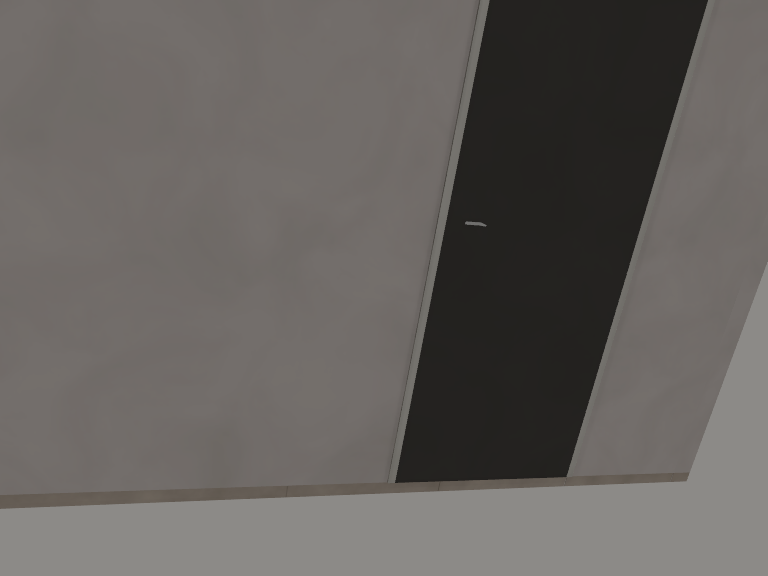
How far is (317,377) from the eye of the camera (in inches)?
63.21

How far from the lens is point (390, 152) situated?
145.8 cm

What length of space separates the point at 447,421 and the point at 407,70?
123.5 centimetres

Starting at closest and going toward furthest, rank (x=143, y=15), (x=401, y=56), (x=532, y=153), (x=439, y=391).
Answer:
(x=143, y=15) < (x=401, y=56) < (x=532, y=153) < (x=439, y=391)

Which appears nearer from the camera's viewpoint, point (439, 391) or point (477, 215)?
point (477, 215)

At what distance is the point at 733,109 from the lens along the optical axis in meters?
1.739

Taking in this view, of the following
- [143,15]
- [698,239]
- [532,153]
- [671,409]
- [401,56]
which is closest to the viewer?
[143,15]

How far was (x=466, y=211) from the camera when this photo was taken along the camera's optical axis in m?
1.572

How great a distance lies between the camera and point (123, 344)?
4.629 feet

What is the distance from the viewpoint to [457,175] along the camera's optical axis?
1.529 m

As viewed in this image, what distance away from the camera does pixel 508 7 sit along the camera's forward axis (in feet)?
4.670

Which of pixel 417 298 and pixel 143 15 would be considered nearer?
pixel 143 15

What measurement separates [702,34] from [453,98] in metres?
0.937

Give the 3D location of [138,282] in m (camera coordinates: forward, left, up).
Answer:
(1.373, 0.719, 0.016)

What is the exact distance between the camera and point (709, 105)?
1708 millimetres

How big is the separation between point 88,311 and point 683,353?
2254 millimetres

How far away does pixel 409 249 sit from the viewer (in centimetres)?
156.3

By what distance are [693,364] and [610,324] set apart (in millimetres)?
526

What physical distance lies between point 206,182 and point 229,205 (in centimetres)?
8.8

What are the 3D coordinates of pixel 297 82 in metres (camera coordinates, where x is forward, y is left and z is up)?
(1.335, 0.246, 0.585)

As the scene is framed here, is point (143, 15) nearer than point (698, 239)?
Yes

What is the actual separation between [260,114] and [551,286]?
3.815 feet

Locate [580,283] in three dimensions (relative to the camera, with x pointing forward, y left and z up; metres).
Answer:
(1.773, -0.742, 0.017)
